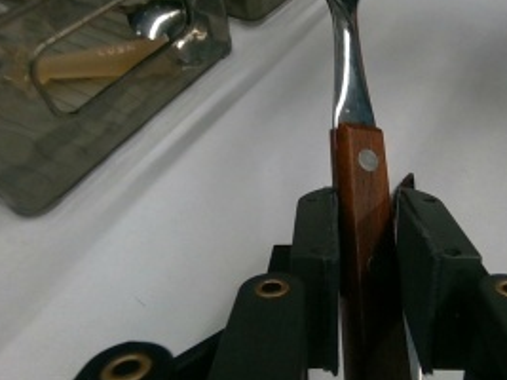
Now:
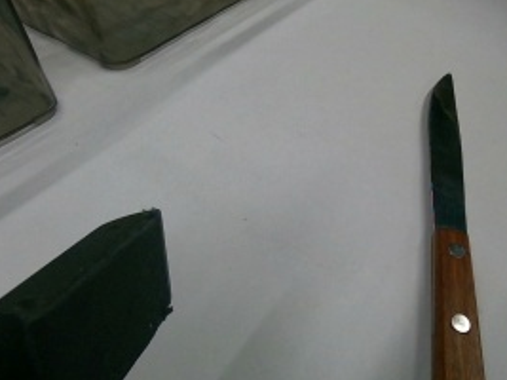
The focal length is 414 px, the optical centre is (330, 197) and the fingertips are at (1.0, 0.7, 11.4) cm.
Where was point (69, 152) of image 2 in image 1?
out of view
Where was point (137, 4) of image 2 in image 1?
[30, 146]
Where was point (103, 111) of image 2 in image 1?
[15, 279]
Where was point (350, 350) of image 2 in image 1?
out of view
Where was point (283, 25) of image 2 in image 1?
[227, 121]
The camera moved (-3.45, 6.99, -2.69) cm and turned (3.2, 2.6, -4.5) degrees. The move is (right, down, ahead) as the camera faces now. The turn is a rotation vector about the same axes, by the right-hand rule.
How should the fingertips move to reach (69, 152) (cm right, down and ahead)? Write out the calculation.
Same point in image 1: out of view, so can't triangulate
Depth by eye ≈ 16.4 cm
Right of the camera ≈ -10.5 cm
Down from the camera ≈ -1.8 cm
From the fingertips = (right, down, depth) - fingertips = (-10.5, -1.8, 16.4) - (1.0, 0.7, 11.4) = (-11.5, -2.5, 5.0) cm
If I closed now, would that point be between the fingertips? no
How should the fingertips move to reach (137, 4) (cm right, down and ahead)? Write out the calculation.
Same point in image 1: (30, 146)
Lens distortion: small
Without the rotation = (30, 146) rotated by (-3.2, -2.6, 4.5) degrees = (7, 143)
Disparity in y = 143 - 4 = 139 px
Pixels from centre = 143 - 197 = -54 px
Depth = (focal length · move down - pixels from centre · move ahead) / disparity = (414 · 6.99 - (-54) · (-2.69)) / 139 = (2893.86 - 145.26) / 139 = 2748.6 / 139 = 19.8 cm
Right of the camera ≈ -9.3 cm
Down from the camera ≈ -9.3 cm
From the fingertips = (right, down, depth) - fingertips = (-9.3, -9.3, 19.8) - (1.0, 0.7, 11.4) = (-10.3, -10.0, 8.4) cm
If I closed now, would that point be between the fingertips? no
